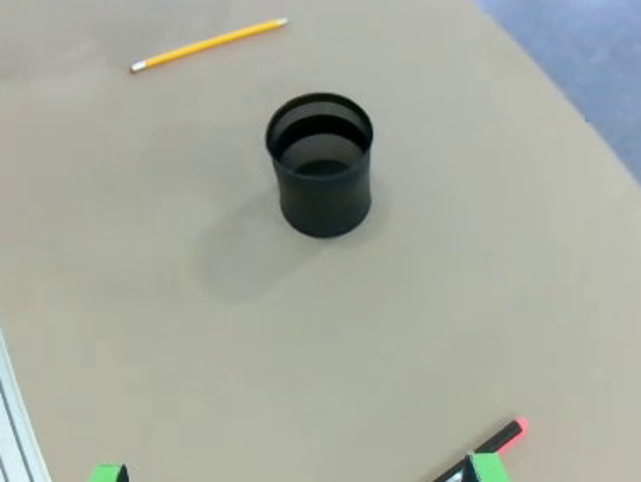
Q1. Would the pen holder go between two walls 170 mm apart? Reply YES or NO.
A1. YES

Q2. Okay, and how long is the pen holder?
A2. 120 mm

Q3. Where along the depth axis is the black pen, counting from the camera?
A3. 450 mm

Q4. The yellow pencil is how far from the camera?
A4. 634 mm

